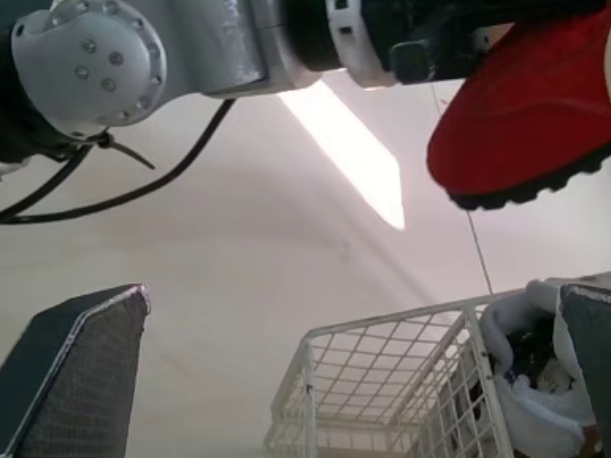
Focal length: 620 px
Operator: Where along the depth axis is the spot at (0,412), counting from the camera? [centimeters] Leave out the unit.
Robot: 6.2
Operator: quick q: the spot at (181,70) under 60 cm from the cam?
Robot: yes
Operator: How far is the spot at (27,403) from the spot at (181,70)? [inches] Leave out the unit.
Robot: 8.5
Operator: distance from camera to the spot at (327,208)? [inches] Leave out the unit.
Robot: 19.2
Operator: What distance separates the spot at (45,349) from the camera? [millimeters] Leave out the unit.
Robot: 71
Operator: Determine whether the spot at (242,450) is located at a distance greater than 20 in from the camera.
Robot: no
